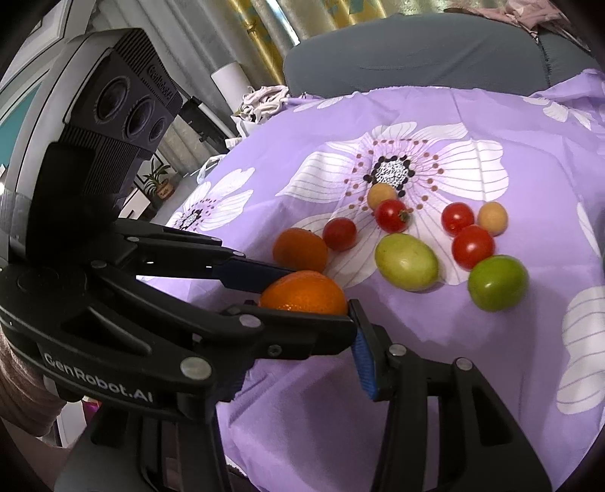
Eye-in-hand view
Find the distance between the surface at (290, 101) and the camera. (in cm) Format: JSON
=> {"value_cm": 60.5}
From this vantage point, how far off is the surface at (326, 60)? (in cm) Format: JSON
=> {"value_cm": 49.6}
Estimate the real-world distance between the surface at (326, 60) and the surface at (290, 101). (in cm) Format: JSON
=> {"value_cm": 17.4}
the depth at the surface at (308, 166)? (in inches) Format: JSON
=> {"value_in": 9.7}
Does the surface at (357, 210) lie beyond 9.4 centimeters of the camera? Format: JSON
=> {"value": true}
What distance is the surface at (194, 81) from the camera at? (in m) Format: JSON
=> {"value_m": 1.139}
